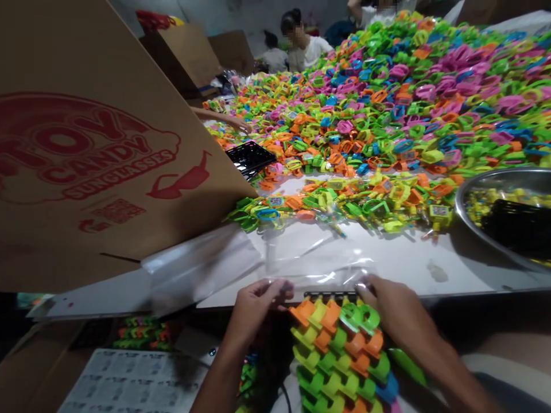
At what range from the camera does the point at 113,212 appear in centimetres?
44.5

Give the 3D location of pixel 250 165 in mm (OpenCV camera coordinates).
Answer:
(-74, -176, 601)

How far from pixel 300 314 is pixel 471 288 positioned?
1.140 feet

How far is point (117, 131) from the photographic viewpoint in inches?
13.46

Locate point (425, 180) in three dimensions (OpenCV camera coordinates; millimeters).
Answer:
(406, -95, 433)

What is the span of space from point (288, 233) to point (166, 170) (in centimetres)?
34.7

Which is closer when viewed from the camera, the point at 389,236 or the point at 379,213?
the point at 389,236

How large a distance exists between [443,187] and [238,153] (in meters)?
0.625

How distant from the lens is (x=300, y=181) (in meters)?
0.677

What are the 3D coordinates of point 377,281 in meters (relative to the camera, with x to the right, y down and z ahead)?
(0.181, 0.176, 0.293)

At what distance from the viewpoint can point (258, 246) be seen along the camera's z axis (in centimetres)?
51.6

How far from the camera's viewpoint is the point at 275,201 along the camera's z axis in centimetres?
53.8

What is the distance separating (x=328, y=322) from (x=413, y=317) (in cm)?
12.5

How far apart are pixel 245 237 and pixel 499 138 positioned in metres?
0.867

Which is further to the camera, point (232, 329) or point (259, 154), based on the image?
point (259, 154)

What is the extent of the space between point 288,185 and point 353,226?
31.7cm

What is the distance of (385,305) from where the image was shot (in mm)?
254

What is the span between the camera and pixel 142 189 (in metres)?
0.441

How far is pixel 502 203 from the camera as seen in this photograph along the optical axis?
1.021ft

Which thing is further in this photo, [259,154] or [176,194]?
[259,154]

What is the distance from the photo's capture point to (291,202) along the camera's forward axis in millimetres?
540
